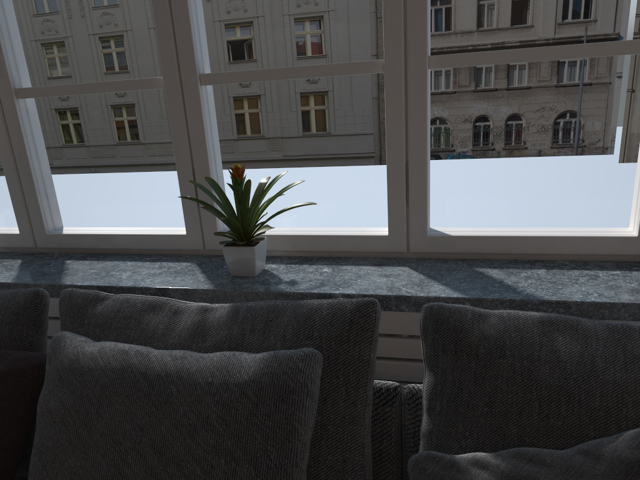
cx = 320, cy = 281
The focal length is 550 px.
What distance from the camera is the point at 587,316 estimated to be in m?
1.32

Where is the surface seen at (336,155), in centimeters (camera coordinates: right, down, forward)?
(169, -1289, 5643)

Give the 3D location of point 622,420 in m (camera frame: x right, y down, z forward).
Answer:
(0.54, 0.25, 0.99)

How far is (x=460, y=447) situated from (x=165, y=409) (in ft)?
1.96

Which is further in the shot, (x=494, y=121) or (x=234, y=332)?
(x=494, y=121)

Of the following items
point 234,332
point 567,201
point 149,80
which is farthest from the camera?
point 567,201

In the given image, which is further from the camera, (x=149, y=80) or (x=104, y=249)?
(x=104, y=249)

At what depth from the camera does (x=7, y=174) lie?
6.50 ft

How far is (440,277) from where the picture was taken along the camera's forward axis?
152cm

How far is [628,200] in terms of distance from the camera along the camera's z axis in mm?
39733

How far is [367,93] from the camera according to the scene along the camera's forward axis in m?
54.0

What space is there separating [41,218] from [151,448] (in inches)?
49.2

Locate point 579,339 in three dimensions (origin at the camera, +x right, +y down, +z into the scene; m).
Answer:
(0.50, 0.11, 1.07)

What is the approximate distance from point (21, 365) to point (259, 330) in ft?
1.88

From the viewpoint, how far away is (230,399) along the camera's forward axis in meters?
1.10

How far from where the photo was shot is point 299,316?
123cm

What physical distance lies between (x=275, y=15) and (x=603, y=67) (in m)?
30.1

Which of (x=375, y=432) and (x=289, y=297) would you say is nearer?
(x=375, y=432)

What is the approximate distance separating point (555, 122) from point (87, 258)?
176 ft

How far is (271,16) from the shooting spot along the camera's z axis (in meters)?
53.8

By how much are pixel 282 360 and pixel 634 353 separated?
2.21ft

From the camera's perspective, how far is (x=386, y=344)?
1.48 meters

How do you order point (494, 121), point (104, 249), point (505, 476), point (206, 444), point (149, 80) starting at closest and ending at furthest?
point (505, 476) → point (206, 444) → point (149, 80) → point (104, 249) → point (494, 121)
